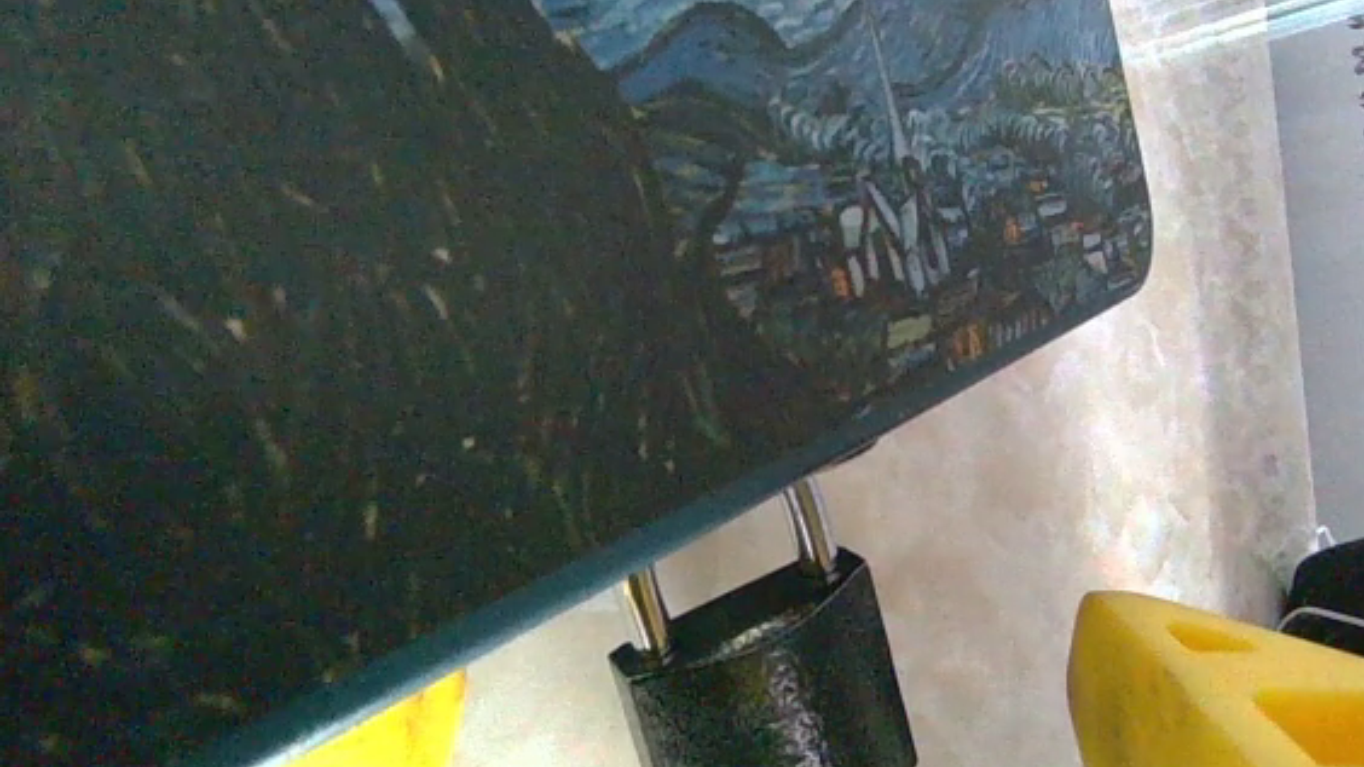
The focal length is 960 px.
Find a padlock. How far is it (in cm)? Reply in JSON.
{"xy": [760, 693], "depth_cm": 10.1}
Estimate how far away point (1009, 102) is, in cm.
11.6
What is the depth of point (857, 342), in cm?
8.5
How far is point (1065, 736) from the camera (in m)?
0.26
